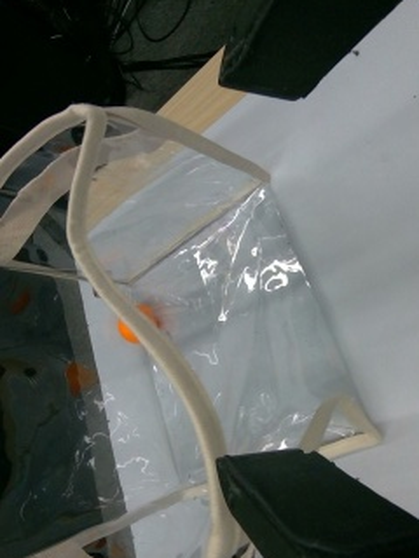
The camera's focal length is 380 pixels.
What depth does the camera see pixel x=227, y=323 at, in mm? That's 361 mm.
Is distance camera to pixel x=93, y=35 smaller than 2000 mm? yes
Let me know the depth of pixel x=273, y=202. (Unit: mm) Maybe 352 mm.
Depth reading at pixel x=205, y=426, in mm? 123 mm, roughly.
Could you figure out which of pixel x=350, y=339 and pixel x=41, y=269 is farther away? Pixel x=41, y=269 lies farther out.
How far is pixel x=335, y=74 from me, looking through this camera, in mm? About 336 mm from the camera.
